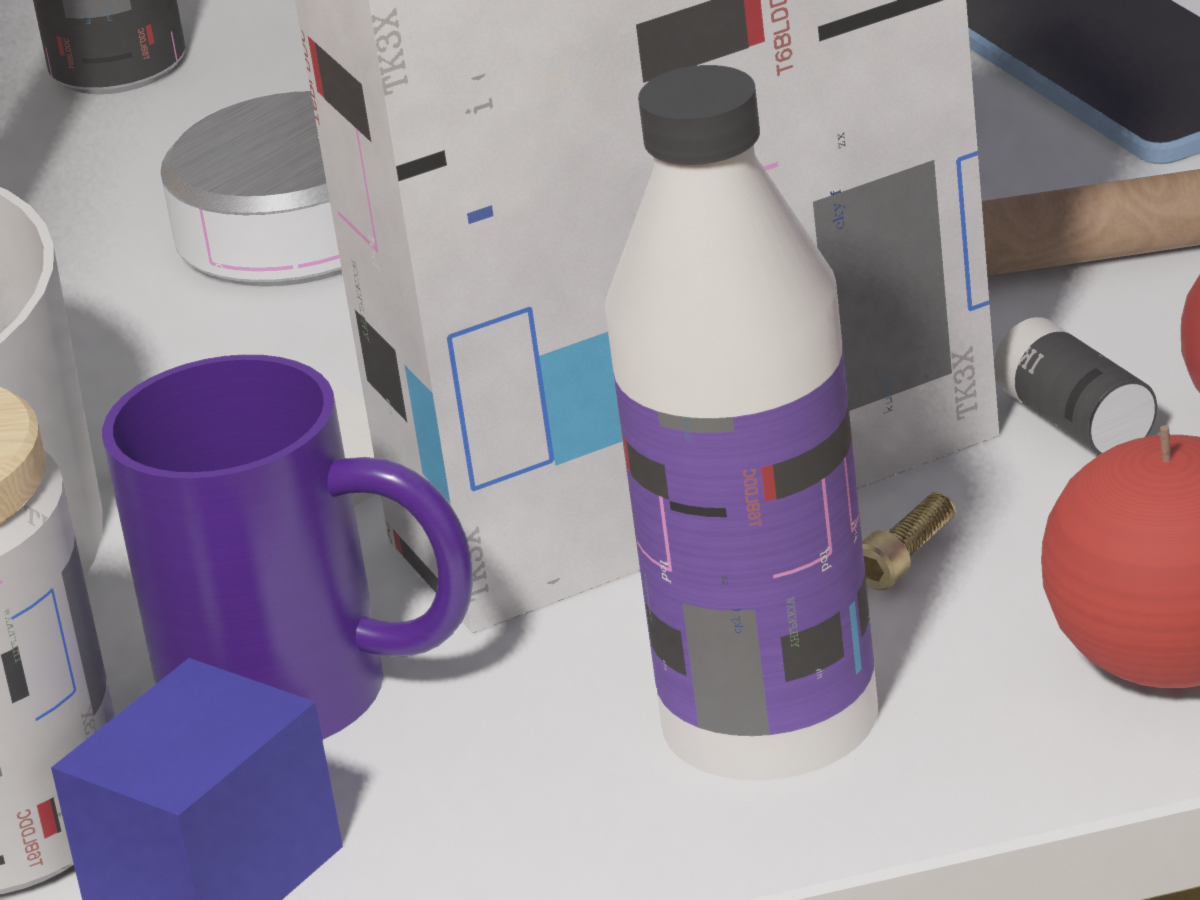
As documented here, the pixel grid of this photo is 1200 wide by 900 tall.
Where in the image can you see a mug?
[267, 532]

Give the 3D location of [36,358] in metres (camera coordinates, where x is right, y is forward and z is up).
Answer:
(-0.166, 1.176, 0.027)

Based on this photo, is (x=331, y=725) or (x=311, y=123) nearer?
(x=331, y=725)

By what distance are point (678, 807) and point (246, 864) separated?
0.392 feet

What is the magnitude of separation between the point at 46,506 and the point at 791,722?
20.9 cm

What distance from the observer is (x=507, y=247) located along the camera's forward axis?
111.6 cm

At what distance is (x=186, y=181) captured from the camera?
1361 millimetres

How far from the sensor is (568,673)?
1147 mm

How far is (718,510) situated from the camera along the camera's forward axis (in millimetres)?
1048

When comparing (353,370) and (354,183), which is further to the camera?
(353,370)

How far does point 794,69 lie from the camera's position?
1.134 metres

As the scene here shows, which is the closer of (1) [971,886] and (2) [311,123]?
(1) [971,886]

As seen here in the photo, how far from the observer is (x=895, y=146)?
1162mm

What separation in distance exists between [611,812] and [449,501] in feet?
0.366

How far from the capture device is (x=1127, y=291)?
1.294m

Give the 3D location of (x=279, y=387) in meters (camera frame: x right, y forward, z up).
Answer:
(-0.091, 1.136, 0.018)

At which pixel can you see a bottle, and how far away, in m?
(738, 449), 1.037 m

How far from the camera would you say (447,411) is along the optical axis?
1131 mm

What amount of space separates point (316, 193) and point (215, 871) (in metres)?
0.359
